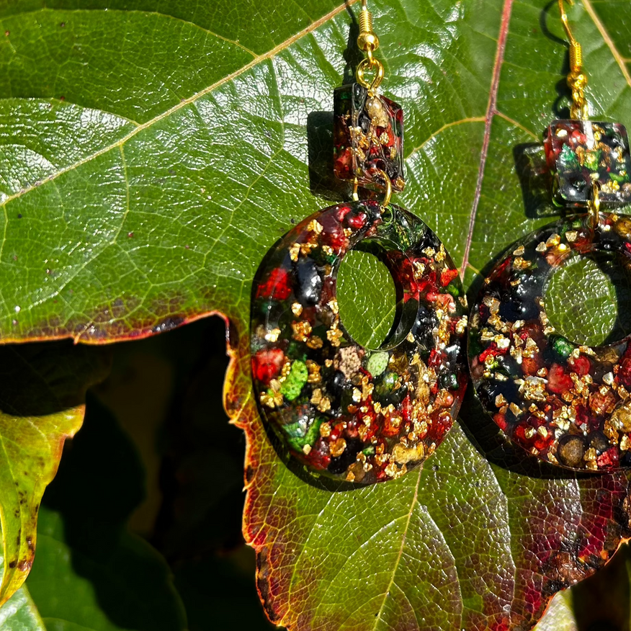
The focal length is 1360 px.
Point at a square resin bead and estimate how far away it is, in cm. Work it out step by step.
Pixel: (367, 137)
Opposite edges: (352, 83), (380, 188)
Span in pixels = sqrt((380 - 352)**2 + (188 - 83)**2) = 109 px
Actual span ~ 1.7 cm
Distance from the camera = focal length * actual span / span in pixels = 1360 * 1.7 / 109 = 21.2 cm
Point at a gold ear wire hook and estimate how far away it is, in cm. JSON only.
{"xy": [367, 40], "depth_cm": 21.2}
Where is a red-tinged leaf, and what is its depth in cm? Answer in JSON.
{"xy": [428, 548], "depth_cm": 21.0}
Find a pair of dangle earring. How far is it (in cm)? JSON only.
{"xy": [304, 314], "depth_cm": 20.6}
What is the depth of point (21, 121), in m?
0.19
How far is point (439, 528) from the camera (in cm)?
21.1
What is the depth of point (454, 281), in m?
0.22
